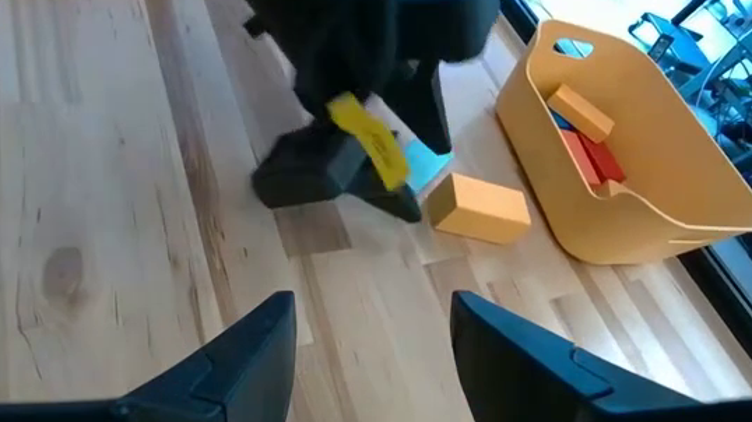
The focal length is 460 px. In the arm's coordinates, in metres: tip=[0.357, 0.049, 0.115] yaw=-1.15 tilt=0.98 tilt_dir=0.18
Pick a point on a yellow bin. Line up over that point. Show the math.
Yellow bin: pixel (685, 204)
Going straight down, the gripper lands at: (266, 416)
Offset right in the picture ≈ 0.328 m
Offset up in the picture ≈ 0.181 m
Picture right, in the arm's axes = (cos(yaw), sin(yaw)) = (cos(-1.15), sin(-1.15)) = (0.408, -0.913)
Picture up, in the arm's axes = (-sin(yaw), cos(yaw)) = (0.913, 0.408)
Move = offset right × picture right + offset up × picture up = 0.328 × (0.408, -0.913) + 0.181 × (0.913, 0.408) = (0.299, -0.226) m
New position = tip + move = (0.357, 0.049) + (0.299, -0.226) = (0.656, -0.177) m
Distance to move = √(0.299² + (-0.226)²) = 0.375 m
Lined up already (within 0.02 m)? 0.375 ≥ 0.02, so no
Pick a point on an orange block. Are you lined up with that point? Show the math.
Orange block: pixel (477, 210)
Going straight down, the gripper lands at: (266, 416)
Offset right in the picture ≈ 0.122 m
Offset up in the picture ≈ 0.130 m
Picture right, in the arm's axes = (cos(yaw), sin(yaw)) = (cos(-1.15), sin(-1.15)) = (0.408, -0.913)
Picture up, in the arm's axes = (-sin(yaw), cos(yaw)) = (0.913, 0.408)
Move = offset right × picture right + offset up × picture up = 0.122 × (0.408, -0.913) + 0.130 × (0.913, 0.408) = (0.168, -0.058) m
New position = tip + move = (0.357, 0.049) + (0.168, -0.058) = (0.525, -0.009) m
Distance to move = √(0.168² + (-0.058)²) = 0.178 m
Lined up (within 0.02 m)? 0.178 ≥ 0.02, so no
